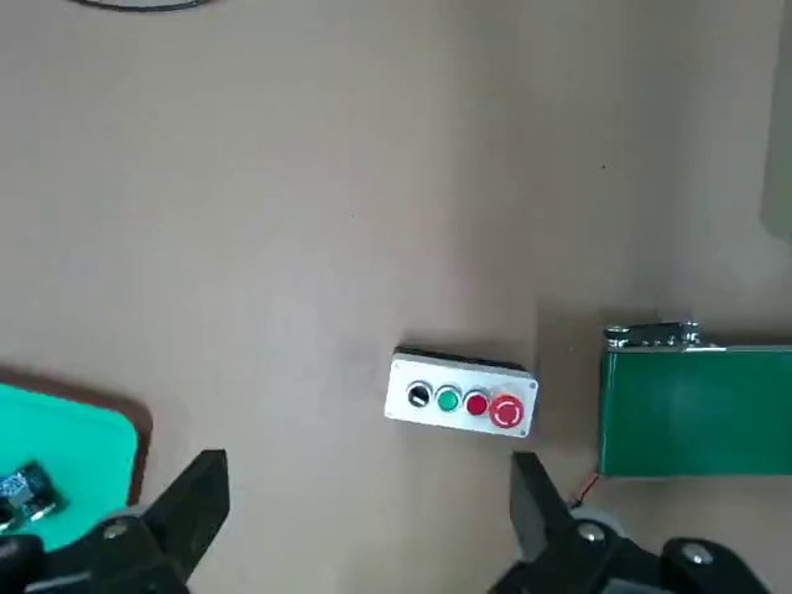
the round red button @ column 507, row 408 width, estimated: 4 cm.
